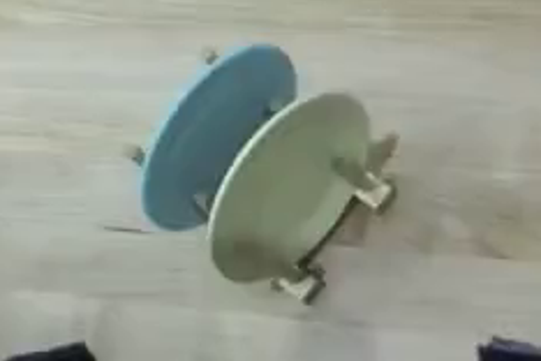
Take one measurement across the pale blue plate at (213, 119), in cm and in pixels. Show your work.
Actual size ~ 10.7 cm
Edge pixels: (148, 218), (274, 46)
Size in pixels = sqrt((274 - 148)**2 + (218 - 46)**2) = 213 px
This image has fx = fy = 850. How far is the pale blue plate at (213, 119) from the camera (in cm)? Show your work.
Depth = focal length * actual size / size in pixels = 850 * 10.7 / 213 = 42.7 cm
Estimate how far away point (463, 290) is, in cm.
47.7
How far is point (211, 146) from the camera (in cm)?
43.2
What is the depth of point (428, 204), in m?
0.490
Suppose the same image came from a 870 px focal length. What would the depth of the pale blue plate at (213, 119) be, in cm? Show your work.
Depth = focal length * actual size / size in pixels = 870 * 10.7 / 213 = 43.7 cm
